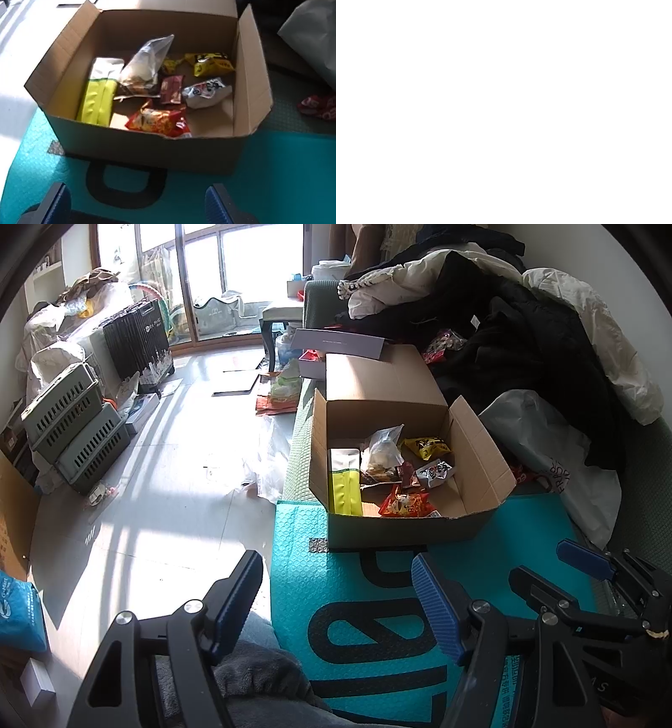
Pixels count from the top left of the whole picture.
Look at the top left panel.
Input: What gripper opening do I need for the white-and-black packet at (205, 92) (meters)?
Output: Around 0.038 meters across.
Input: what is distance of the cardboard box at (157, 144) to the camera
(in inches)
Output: The cardboard box at (157, 144) sits about 11.0 inches away.
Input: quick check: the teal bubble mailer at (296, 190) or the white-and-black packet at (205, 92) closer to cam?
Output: Looks like the teal bubble mailer.
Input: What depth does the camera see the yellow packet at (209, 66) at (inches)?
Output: 15.5 inches, roughly.
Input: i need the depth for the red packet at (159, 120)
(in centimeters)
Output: Somewhere near 34.1 centimeters.
